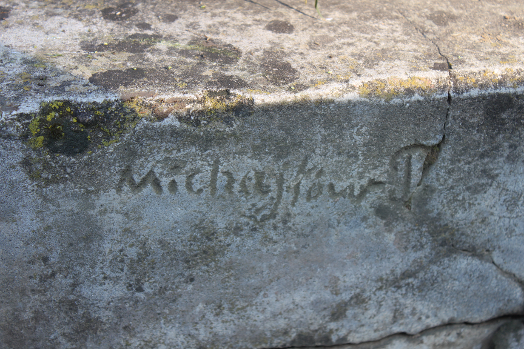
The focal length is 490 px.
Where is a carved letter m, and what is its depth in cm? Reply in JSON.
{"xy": [141, 183], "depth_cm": 37.4}
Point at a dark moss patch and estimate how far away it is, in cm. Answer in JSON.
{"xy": [74, 127], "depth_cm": 34.8}
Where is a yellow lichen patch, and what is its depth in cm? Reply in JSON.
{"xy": [396, 87], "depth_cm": 37.1}
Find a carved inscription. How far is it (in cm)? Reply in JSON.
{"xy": [276, 183], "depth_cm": 38.8}
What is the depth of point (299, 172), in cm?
38.6
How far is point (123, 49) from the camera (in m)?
0.399
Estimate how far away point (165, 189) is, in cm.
37.8
